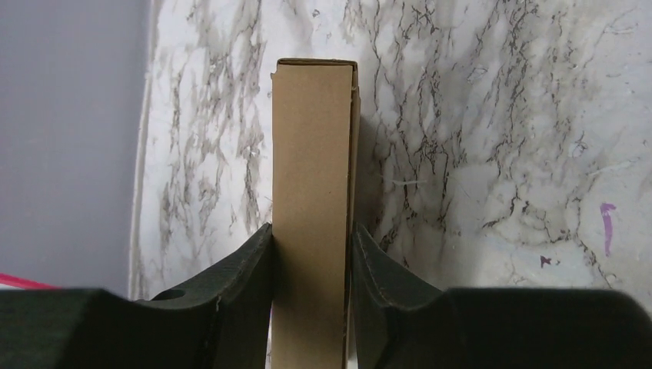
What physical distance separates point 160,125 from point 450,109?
38.8cm

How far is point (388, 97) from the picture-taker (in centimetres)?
23.6

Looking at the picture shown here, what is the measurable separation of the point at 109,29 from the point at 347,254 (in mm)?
488

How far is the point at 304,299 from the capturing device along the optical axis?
5.13 inches

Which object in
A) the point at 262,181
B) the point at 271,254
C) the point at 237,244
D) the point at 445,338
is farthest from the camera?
the point at 237,244

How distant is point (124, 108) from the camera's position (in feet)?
1.562

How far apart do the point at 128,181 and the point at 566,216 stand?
0.547m

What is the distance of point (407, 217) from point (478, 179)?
0.054m

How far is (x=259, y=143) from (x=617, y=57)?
265 mm

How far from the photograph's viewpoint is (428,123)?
0.220m

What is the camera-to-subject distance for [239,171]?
345 millimetres

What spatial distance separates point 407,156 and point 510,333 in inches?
8.08

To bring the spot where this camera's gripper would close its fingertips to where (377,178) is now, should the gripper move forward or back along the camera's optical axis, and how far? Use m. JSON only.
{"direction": "forward", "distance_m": 0.096}

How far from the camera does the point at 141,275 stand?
507mm

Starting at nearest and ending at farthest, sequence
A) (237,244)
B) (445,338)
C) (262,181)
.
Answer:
1. (445,338)
2. (262,181)
3. (237,244)

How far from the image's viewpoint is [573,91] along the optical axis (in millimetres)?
171

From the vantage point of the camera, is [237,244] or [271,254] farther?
[237,244]

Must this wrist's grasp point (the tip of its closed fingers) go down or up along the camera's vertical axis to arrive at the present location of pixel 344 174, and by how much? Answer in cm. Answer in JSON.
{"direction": "up", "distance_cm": 2.4}

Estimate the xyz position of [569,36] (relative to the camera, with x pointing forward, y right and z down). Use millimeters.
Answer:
(171, 125, -79)

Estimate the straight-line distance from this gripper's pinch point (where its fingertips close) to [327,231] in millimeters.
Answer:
24

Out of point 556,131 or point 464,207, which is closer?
point 556,131

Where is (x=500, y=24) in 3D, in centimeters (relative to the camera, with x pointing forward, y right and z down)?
(19.0, 9.9, -9.4)

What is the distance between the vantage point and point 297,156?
0.125 m

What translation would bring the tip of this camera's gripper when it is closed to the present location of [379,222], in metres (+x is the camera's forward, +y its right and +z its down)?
(0.096, 0.044, 0.006)

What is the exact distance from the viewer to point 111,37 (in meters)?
0.439

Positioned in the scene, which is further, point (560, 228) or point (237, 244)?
point (237, 244)

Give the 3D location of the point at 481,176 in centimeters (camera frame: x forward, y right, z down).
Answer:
(20.1, 9.2, -0.7)
